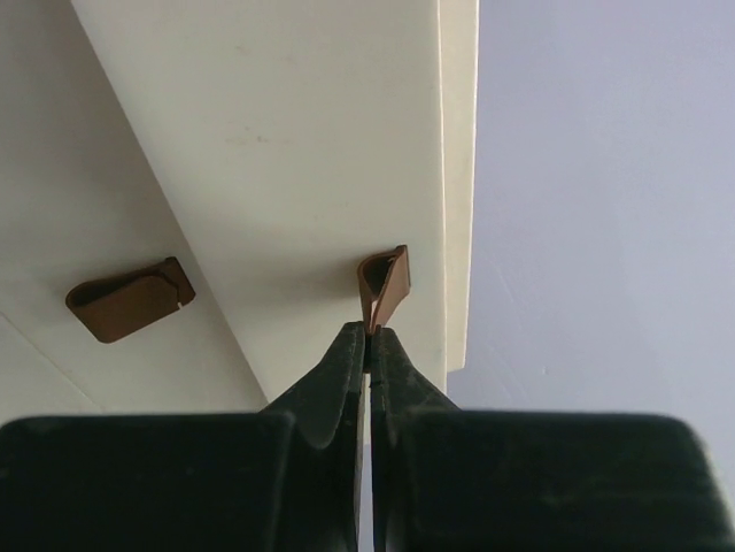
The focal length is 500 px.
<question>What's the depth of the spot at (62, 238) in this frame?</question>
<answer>15 cm</answer>
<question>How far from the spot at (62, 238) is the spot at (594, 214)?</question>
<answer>51 cm</answer>
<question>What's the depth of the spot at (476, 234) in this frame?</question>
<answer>52 cm</answer>
